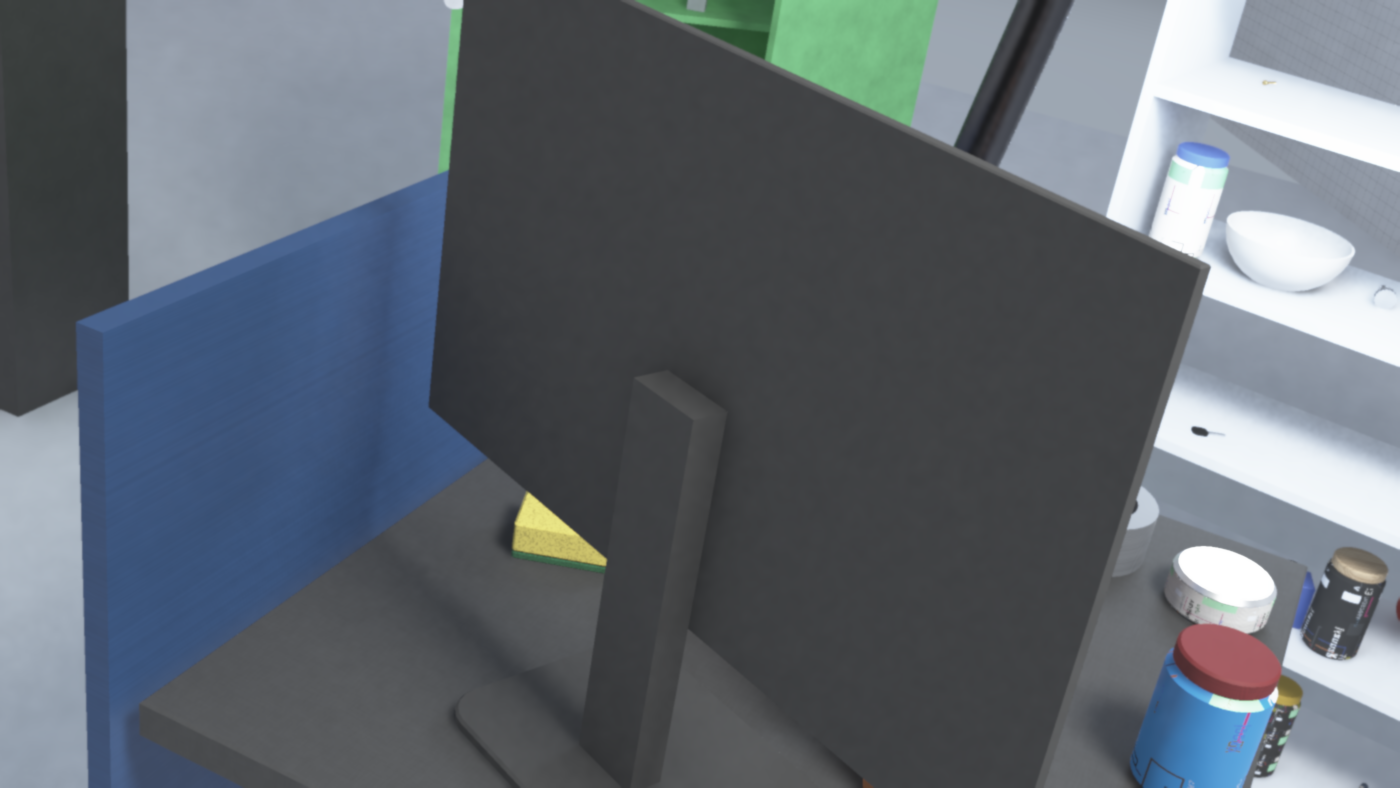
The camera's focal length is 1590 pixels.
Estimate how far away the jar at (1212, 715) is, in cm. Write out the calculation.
Actual size ~ 7.3 cm
Opposite edges: (1152, 695), (1262, 733)
Size in the image = sqrt((1262 - 1152)**2 + (733 - 695)**2) = 116 px
Depth = focal length * actual size / size in the image = 1590 * 7.3 / 116 = 100.1 cm
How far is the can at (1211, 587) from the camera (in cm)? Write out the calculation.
Actual size ~ 8.3 cm
Opposite edges: (1169, 573), (1271, 607)
Size in the image = sqrt((1271 - 1169)**2 + (607 - 573)**2) = 108 px
Depth = focal length * actual size / size in the image = 1590 * 8.3 / 108 = 122.2 cm
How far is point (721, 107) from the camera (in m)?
0.85
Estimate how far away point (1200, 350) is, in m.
3.88
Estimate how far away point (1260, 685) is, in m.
1.03
